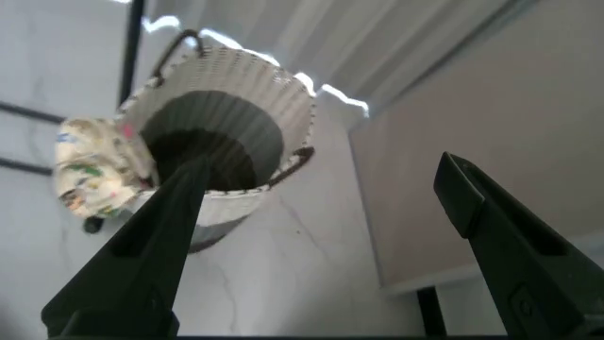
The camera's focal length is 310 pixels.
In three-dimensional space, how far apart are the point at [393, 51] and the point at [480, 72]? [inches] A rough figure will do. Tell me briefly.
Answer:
distance from the point at [393, 51] to the point at [480, 72] is roughly 17 inches
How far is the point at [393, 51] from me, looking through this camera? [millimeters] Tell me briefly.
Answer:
The camera is separated from the point at [393, 51] by 1424 millimeters.
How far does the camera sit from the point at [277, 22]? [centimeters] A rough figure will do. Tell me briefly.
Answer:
From the lens, the point at [277, 22] is about 129 centimeters away.
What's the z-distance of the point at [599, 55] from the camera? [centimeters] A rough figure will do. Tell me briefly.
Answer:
Looking through the camera, the point at [599, 55] is about 87 centimeters away.
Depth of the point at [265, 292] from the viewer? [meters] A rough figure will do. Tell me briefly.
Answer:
Looking through the camera, the point at [265, 292] is about 0.96 meters away.
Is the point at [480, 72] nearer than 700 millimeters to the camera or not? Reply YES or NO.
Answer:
NO.
